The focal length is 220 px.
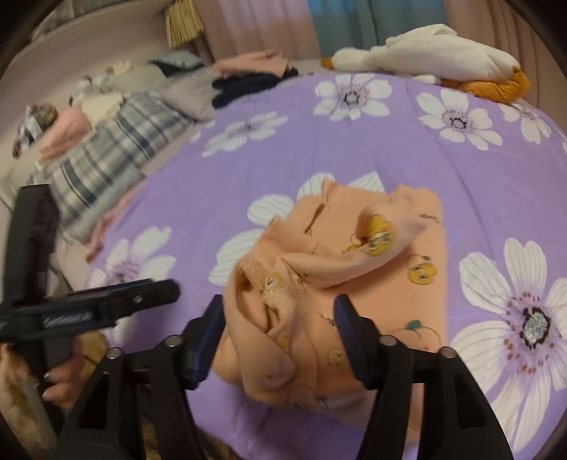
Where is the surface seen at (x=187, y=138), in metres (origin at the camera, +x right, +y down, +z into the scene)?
(-0.346, -0.384, 0.682)

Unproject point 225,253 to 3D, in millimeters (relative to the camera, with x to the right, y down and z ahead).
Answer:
(-71, 12, 265)

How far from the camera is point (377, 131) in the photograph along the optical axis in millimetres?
379

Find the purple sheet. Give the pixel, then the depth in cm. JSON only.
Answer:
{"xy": [248, 170], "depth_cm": 39.2}

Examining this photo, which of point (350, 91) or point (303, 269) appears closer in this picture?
point (303, 269)

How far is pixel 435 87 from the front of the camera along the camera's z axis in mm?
375

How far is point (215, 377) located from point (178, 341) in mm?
125

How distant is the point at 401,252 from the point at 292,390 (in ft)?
0.417

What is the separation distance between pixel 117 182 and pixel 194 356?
1.897ft

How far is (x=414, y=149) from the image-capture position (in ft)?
1.020

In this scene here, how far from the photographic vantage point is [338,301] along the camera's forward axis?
10.3 centimetres

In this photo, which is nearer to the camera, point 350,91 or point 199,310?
point 199,310

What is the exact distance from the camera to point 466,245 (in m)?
0.177

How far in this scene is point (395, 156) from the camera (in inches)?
12.12

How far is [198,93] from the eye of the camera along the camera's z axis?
74.7cm

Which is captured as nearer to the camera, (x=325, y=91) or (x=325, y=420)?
(x=325, y=420)

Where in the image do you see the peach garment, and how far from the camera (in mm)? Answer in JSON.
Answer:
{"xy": [358, 283], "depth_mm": 159}

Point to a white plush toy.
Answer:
[425, 53]

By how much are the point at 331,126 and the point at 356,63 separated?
0.495 metres

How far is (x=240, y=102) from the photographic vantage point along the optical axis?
0.664 meters
